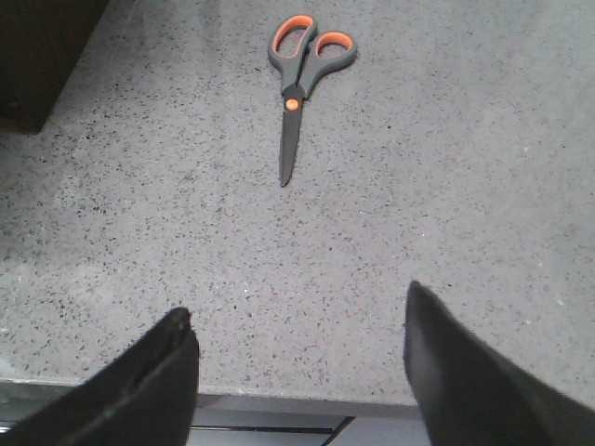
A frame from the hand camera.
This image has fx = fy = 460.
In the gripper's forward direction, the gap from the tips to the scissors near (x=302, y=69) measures 0.32 meters.
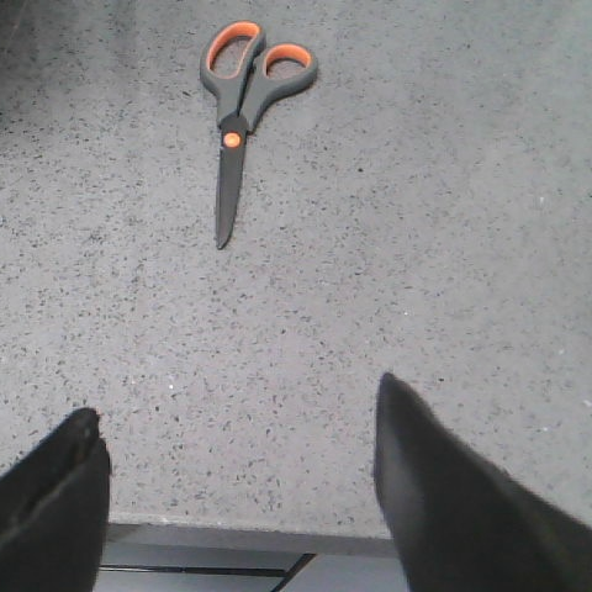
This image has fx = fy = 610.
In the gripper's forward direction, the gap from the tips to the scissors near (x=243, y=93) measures 0.32 meters.
